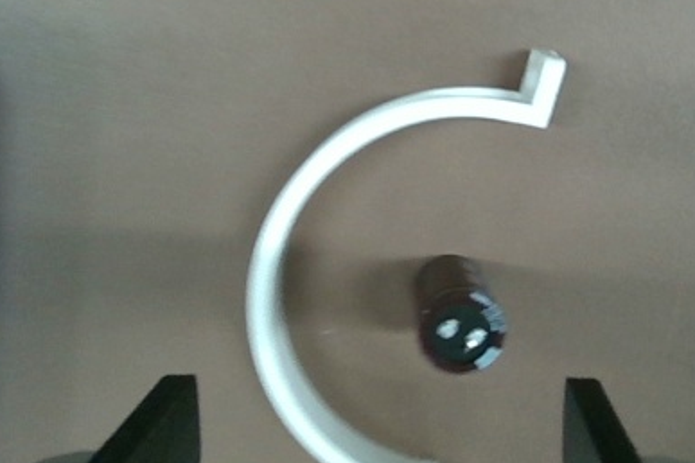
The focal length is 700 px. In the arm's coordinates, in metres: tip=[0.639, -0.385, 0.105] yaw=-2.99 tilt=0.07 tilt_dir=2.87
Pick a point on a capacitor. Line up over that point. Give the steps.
Capacitor: at (460, 314)
Where the gripper would land: (379, 286)
Offset right in the picture ≈ 0.027 m
Offset up in the picture ≈ 0.003 m
Picture right, in the arm's axes = (cos(yaw), sin(yaw)) = (cos(-2.99), sin(-2.99)) = (-0.989, -0.151)
Picture up, in the arm's axes = (-sin(yaw), cos(yaw)) = (0.151, -0.989)
Move = offset right × picture right + offset up × picture up = 0.027 × (-0.989, -0.151) + 0.003 × (0.151, -0.989) = (-0.026, -0.007) m
New position = tip + move = (0.639, -0.385) + (-0.026, -0.007) = (0.613, -0.392) m
Length of the move = √((-0.026)² + (-0.007)²) = 0.027 m
Lined up already (within 0.02 m)? 0.027 ≥ 0.02, so no
